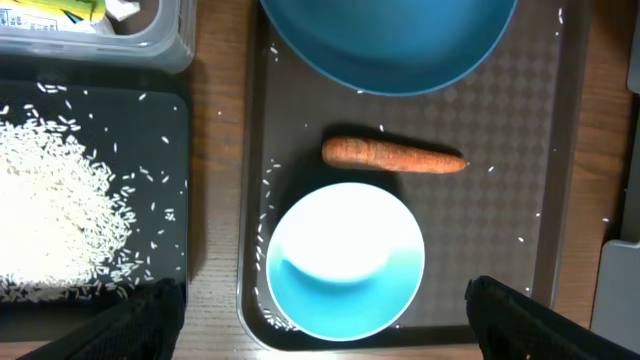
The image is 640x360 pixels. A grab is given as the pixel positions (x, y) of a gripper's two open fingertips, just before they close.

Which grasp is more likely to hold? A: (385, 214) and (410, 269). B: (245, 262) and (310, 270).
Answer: B

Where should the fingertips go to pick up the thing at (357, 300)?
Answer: [[343, 248], [406, 200]]

